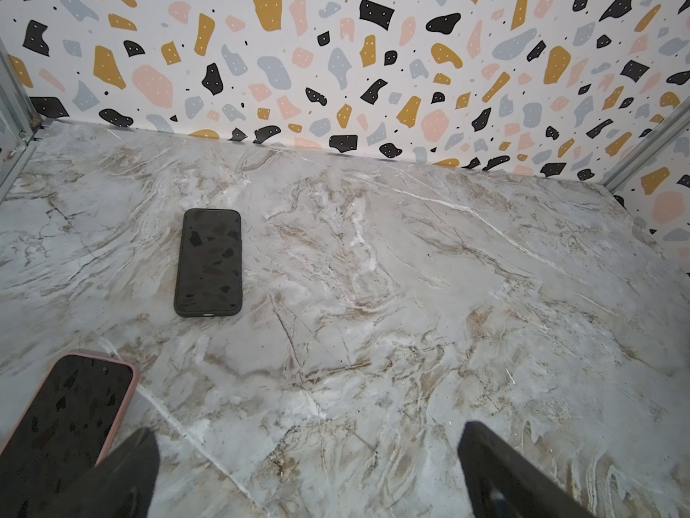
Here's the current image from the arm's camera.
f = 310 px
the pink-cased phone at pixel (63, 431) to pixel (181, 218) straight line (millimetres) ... 252
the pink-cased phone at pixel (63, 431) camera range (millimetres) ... 223
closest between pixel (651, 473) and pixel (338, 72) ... pixel (651, 473)
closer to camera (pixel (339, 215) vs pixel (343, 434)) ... pixel (343, 434)
